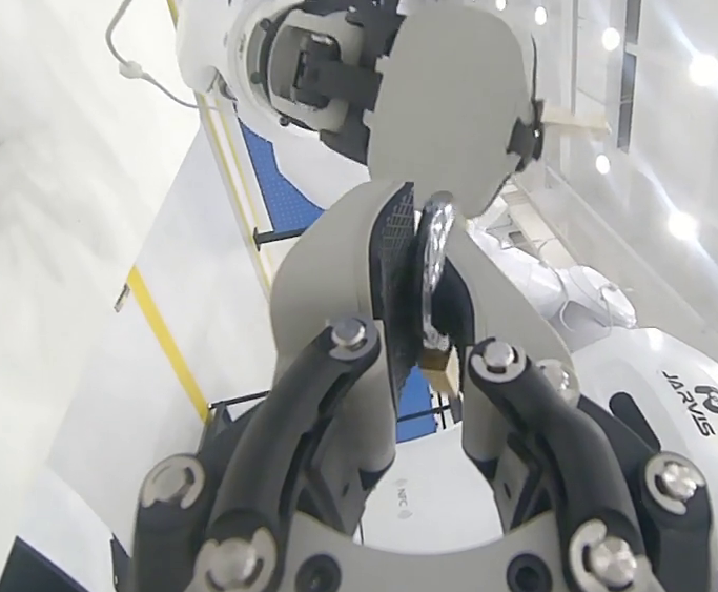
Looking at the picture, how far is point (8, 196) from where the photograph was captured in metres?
0.323

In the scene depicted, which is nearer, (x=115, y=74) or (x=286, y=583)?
(x=286, y=583)

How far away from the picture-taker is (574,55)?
503.7 cm

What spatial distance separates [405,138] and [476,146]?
2.4 centimetres

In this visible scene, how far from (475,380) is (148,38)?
0.642 metres

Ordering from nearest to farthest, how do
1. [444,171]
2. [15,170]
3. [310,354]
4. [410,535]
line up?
1. [310,354]
2. [444,171]
3. [15,170]
4. [410,535]

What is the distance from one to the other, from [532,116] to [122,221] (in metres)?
0.442

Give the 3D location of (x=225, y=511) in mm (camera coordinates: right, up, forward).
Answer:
(-17, -28, 71)

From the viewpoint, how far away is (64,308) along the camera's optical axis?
37.4cm

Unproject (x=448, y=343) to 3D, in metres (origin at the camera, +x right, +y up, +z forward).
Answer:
(0.020, -0.011, 0.115)

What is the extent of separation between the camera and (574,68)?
201.32 inches

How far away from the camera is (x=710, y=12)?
3.507 m

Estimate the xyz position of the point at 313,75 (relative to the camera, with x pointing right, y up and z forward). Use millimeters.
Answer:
(-15, 71, 159)

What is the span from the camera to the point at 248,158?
378.8cm

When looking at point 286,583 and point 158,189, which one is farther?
point 158,189

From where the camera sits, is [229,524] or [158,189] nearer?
[229,524]

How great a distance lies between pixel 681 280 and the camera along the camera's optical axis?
15.986 ft

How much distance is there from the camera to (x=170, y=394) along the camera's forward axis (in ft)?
7.574

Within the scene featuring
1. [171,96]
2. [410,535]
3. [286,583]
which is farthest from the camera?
[171,96]

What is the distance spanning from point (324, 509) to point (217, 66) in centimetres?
26.3

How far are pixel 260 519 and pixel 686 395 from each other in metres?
0.499

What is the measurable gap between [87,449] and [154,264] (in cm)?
90.2

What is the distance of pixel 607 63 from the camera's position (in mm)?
4655
